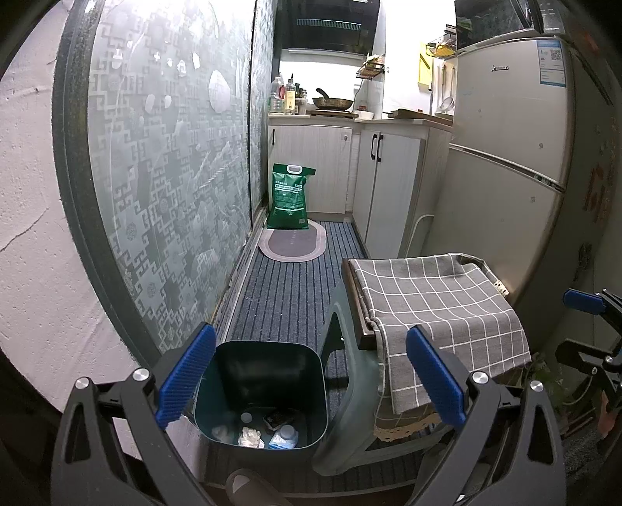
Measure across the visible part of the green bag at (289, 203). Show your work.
Physical size ≈ 41.3 cm
Edges: (287, 228), (294, 165)
Size in pixels = √((294 - 287)² + (228 - 165)²) = 63 px
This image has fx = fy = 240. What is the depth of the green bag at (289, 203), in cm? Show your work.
Depth = focal length · physical size / size in pixels = 240 · 41.3 / 63 = 157.3 cm
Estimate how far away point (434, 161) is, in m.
0.614
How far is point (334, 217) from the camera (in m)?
1.677
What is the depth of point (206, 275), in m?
0.633
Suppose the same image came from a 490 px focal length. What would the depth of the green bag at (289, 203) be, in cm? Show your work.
Depth = focal length · physical size / size in pixels = 490 · 41.3 / 63 = 321.2 cm
